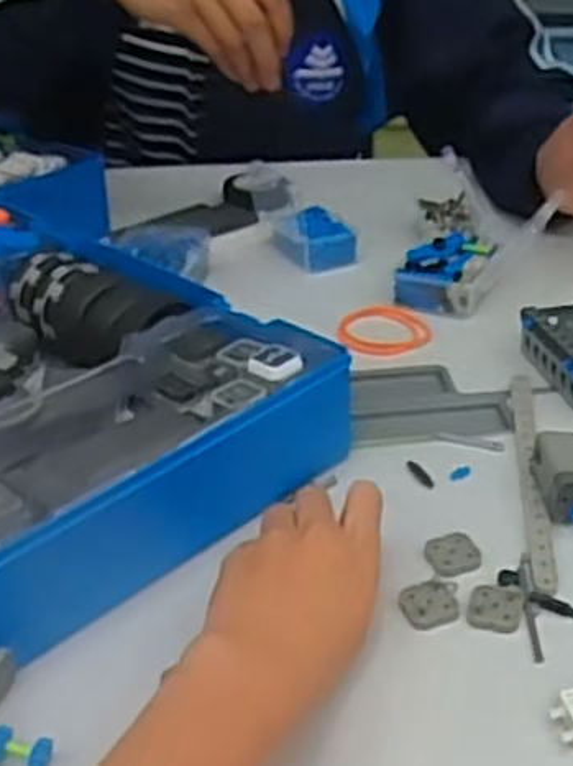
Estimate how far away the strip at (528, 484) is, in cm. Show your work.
Opposite edges: (518, 374), (545, 593)
Actual span: about 12.5 cm
Apparent span = sqrt((545 - 518)^2 + (593 - 374)^2) = 221 px
Focal length: about 1050 px
Depth = focal length * actual span / apparent span = 1050 * 12.5 / 221 = 59.4 cm
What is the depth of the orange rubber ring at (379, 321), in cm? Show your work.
Opposite edges: (336, 331), (431, 331)
Actual span: about 6.8 cm
Apparent span = 431 - 336 = 95 px
Depth = focal length * actual span / apparent span = 1050 * 6.8 / 95 = 75.2 cm
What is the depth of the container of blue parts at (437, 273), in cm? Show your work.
Opposite edges: (394, 276), (487, 276)
Actual span: about 7.0 cm
Apparent span = 487 - 394 = 93 px
Depth = focal length * actual span / apparent span = 1050 * 7.0 / 93 = 79.0 cm
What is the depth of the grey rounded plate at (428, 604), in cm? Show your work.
Opposite edges: (397, 604), (459, 604)
Actual span: about 3.0 cm
Apparent span = 459 - 397 = 62 px
Depth = focal length * actual span / apparent span = 1050 * 3.0 / 62 = 50.8 cm
